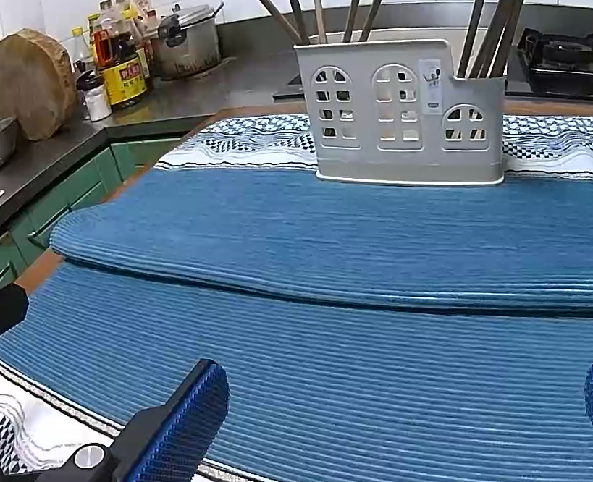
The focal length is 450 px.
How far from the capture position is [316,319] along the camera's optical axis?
30.9 cm

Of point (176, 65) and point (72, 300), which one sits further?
point (176, 65)

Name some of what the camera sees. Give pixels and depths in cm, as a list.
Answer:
- blue cloth (420,368): 25.5 cm
- white plastic utensil holder (408,115): 38.1 cm

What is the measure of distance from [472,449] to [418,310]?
0.364 ft

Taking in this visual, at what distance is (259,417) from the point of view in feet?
0.830

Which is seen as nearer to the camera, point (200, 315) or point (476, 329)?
point (476, 329)

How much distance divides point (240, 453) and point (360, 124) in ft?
0.988

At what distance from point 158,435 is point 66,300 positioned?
37.5cm

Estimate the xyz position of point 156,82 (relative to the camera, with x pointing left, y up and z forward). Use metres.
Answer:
(0.446, 0.469, 1.254)

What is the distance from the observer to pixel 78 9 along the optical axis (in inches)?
43.38

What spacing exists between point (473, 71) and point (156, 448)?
1.177 feet

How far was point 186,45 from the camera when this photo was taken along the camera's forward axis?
44.88 inches

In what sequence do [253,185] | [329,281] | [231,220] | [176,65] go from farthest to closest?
[176,65], [253,185], [231,220], [329,281]

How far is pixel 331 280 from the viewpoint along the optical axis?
12.84 inches

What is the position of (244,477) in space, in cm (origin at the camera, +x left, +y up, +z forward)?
(3.5, -12.9, 22.2)

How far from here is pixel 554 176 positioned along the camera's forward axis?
38.0 cm

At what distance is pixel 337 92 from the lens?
40.0 centimetres

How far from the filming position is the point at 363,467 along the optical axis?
212 millimetres
